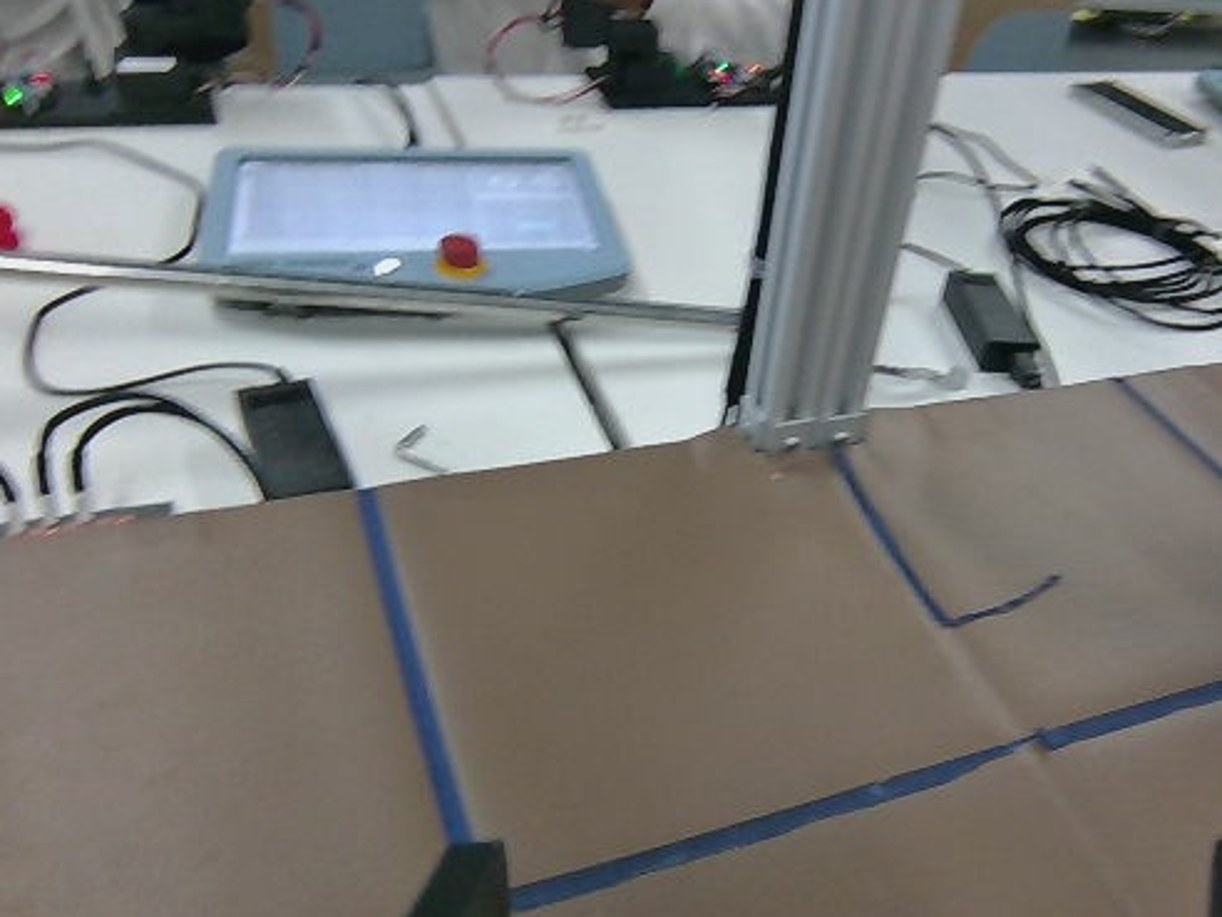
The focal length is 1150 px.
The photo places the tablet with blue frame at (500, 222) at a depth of 88.2 cm.
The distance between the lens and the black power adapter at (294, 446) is 65.2 cm.
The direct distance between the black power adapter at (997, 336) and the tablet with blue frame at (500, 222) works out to 39.0 cm.
